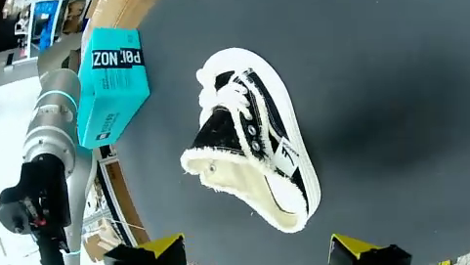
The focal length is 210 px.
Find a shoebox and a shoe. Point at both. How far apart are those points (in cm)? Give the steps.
Shoebox: at (115, 85), depth: about 36.2 cm
Shoe: at (251, 139), depth: about 20.3 cm
Gap across the image: about 33.9 cm
Depth gap = 36.2 - 20.3 = 15.9 cm
Total distance = sqrt(gap across the image^2 + depth gap^2) = sqrt(33.9^2 + 15.9^2) = 37.4 cm
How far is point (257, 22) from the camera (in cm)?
25.6
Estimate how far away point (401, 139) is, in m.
0.195
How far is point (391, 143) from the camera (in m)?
0.203
